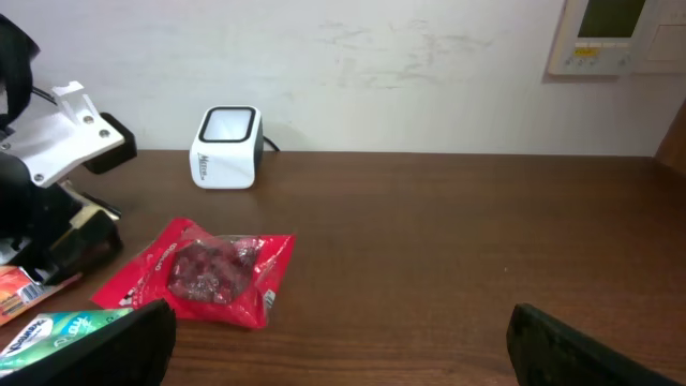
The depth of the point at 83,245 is 28cm.
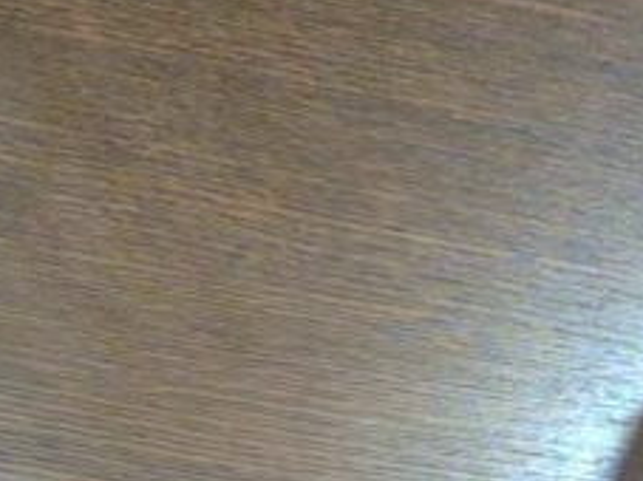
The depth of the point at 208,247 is 21cm.
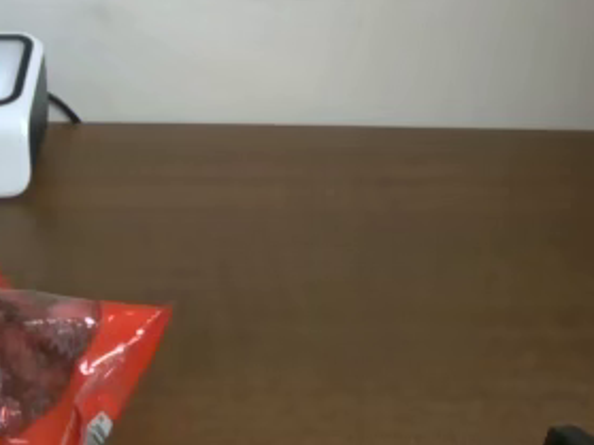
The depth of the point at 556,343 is 40cm.
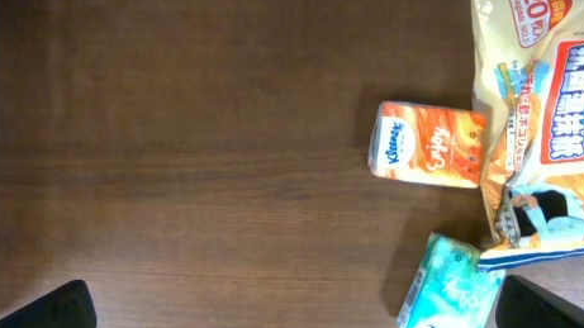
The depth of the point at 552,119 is 27cm.
